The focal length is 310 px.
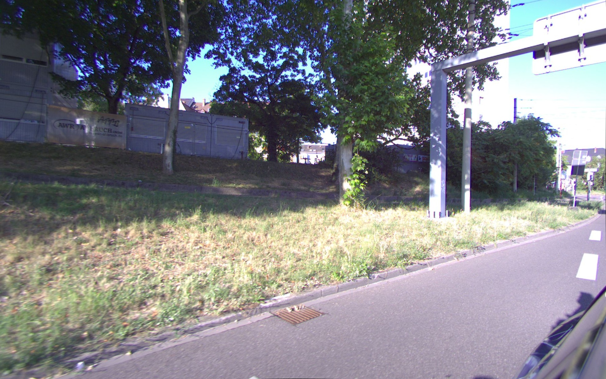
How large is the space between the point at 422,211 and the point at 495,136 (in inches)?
843

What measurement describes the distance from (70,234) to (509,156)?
36.3 metres

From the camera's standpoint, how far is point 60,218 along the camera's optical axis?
6690 millimetres

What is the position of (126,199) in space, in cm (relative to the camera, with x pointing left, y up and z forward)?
(448, -34, 813)

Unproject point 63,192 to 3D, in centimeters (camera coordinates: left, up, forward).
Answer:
(585, -15, 780)

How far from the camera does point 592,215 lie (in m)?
15.9

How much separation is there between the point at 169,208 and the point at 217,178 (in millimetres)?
6411

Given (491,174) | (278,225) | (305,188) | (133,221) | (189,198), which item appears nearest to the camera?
(133,221)

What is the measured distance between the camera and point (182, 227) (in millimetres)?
7321

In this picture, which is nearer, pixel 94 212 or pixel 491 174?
pixel 94 212

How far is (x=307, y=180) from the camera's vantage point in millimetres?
19866

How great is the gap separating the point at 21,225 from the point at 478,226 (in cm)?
1076

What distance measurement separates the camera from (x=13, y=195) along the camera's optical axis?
22.7 feet

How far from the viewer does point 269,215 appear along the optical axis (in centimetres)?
916

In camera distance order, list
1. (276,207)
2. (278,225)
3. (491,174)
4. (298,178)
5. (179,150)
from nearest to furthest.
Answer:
(278,225), (276,207), (179,150), (298,178), (491,174)

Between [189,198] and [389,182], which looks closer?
[189,198]

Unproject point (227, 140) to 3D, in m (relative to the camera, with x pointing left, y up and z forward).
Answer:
(4.71, 2.89, 20.58)

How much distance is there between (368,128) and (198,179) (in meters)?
9.05

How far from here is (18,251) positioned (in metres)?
5.02

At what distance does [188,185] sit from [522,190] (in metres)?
30.1

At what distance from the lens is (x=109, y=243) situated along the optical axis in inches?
238

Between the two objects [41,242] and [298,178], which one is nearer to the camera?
[41,242]

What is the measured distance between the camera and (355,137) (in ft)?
34.4
